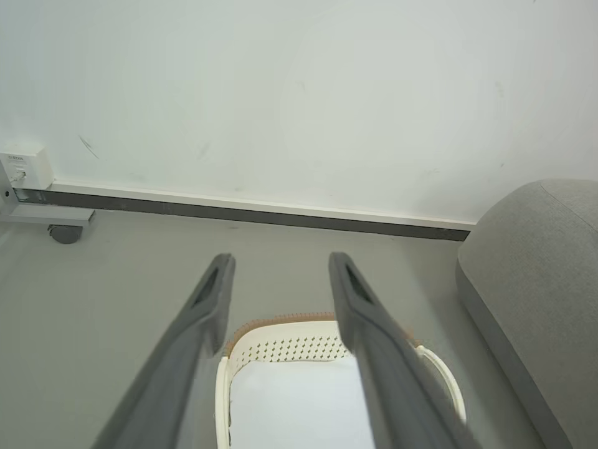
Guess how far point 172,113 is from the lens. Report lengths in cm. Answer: about 66 cm
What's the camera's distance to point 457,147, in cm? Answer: about 78 cm
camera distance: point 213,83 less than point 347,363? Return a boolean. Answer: false
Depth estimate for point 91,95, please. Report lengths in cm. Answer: about 61 cm
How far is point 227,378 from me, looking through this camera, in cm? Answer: about 37 cm
